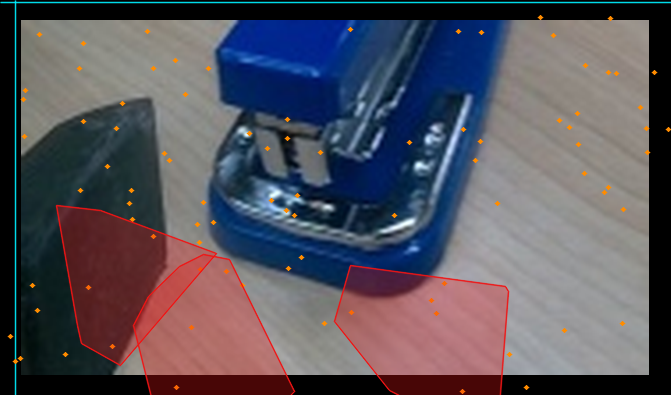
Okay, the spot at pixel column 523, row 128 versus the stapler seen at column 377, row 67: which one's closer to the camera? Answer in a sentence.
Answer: Comparing the spot at pixel column 523, row 128 with the stapler seen at column 377, row 67, the nearer to the camera is the stapler seen at column 377, row 67.
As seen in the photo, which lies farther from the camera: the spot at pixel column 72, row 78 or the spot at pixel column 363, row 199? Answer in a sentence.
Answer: Depth comparison of the spot at pixel column 72, row 78 and the spot at pixel column 363, row 199: the farther is the spot at pixel column 72, row 78.
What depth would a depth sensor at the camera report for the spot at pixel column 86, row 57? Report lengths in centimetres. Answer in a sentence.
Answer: From the viewpoint of this photo, the spot at pixel column 86, row 57 is 23.2 cm away.
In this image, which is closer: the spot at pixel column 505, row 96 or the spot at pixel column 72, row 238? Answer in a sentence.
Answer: When the spot at pixel column 505, row 96 and the spot at pixel column 72, row 238 are compared by distance to the camera, the closer is the spot at pixel column 72, row 238.
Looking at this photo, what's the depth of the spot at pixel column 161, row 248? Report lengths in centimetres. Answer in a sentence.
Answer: From the look of it, the spot at pixel column 161, row 248 is 10.0 cm from the camera.
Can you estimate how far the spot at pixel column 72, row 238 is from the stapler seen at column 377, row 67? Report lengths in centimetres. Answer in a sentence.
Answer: A string stretched from the stapler seen at column 377, row 67 to the spot at pixel column 72, row 238 would measure 9.3 cm.
